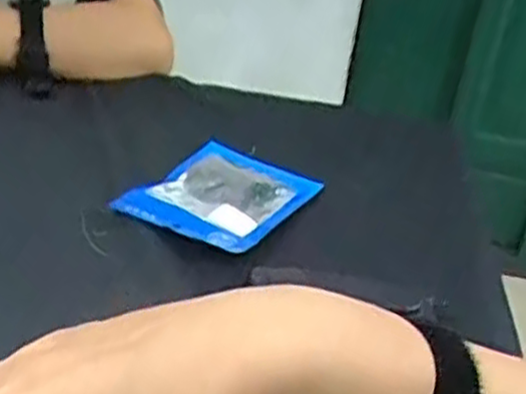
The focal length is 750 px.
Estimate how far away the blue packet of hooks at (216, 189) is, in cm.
53.2
